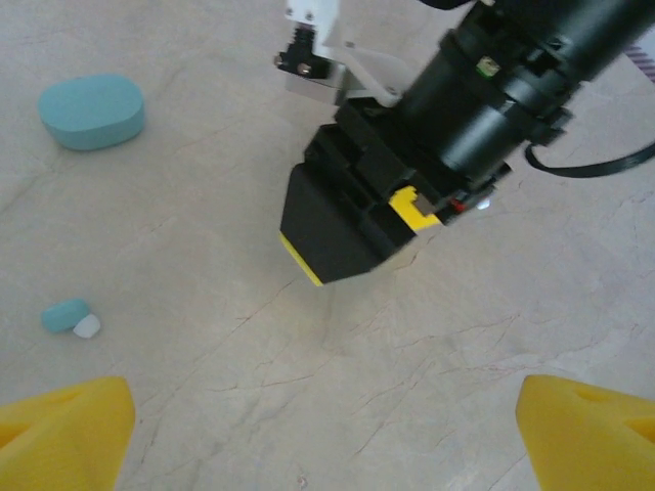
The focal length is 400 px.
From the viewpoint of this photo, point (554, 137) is 17 centimetres away.
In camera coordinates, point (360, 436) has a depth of 23 centimetres.
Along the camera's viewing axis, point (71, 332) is 21 centimetres out.
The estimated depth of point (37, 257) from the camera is 22 centimetres.
